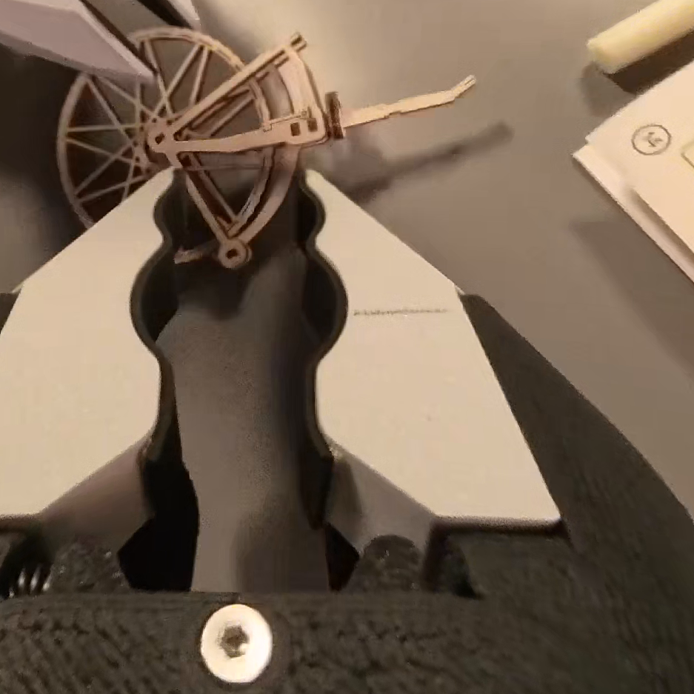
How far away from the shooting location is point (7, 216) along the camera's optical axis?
195 mm

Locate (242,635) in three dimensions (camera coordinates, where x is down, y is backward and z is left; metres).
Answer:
(0.024, -0.058, 0.010)

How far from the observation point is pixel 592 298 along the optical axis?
139mm

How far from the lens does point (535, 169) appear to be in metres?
0.146

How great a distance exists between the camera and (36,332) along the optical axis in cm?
8.2

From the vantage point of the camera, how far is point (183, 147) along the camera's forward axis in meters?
0.141

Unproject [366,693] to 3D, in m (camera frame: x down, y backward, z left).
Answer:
(0.026, -0.055, -0.001)

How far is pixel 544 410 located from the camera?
84 mm

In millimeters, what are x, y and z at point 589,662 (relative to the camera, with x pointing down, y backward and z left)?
(24, -59, -19)

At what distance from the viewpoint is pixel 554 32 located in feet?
0.489

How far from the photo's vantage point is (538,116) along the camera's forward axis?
14.7 cm

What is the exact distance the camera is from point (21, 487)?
66 mm
